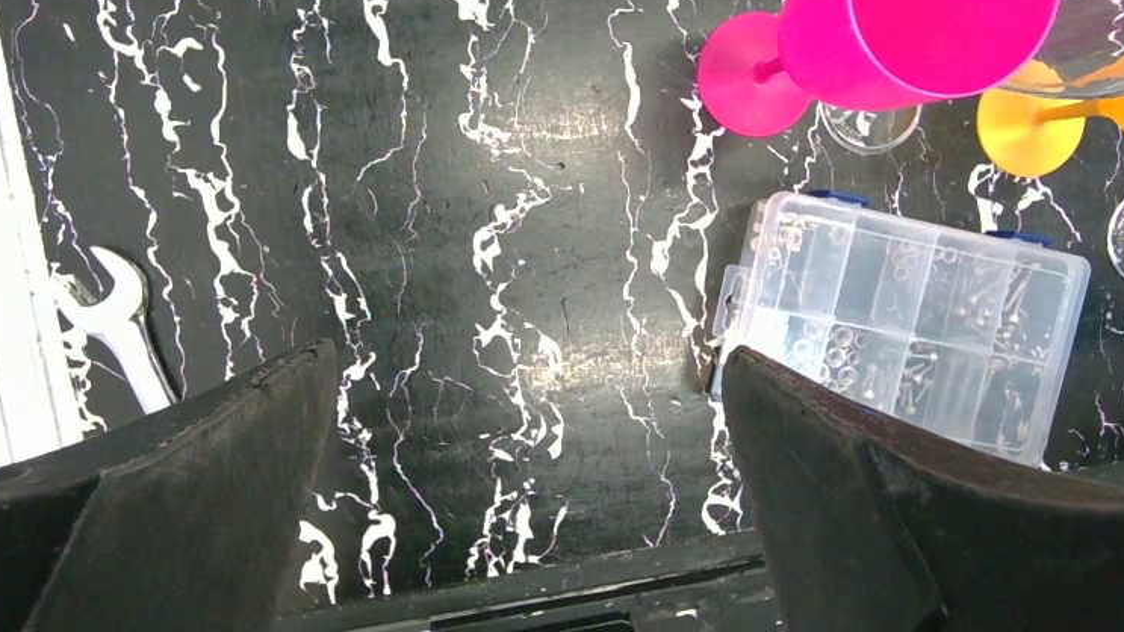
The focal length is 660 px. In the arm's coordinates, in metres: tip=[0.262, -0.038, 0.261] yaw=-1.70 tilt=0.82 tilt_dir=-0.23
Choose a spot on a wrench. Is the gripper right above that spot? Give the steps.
Wrench: pixel (108, 321)
Where the gripper would land: (484, 278)
Error right in the picture ≈ -0.213 m
Error up in the picture ≈ -0.024 m
Picture right, in the arm's axes = (cos(yaw), sin(yaw)) = (cos(-1.70), sin(-1.70)) = (-0.129, -0.992)
Picture up, in the arm's axes = (-sin(yaw), cos(yaw)) = (0.992, -0.129)
Move = error right · picture right + error up · picture up = -0.213 · (-0.129, -0.992) + (-0.024) · (0.992, -0.129) = (0.004, 0.214) m
Target = tip + move = (0.262, -0.038) + (0.004, 0.214) = (0.266, 0.176) m
Distance to move = √(0.004² + 0.214²) = 0.214 m
Lined up (within 0.02 m)? 0.214 ≥ 0.02, so no
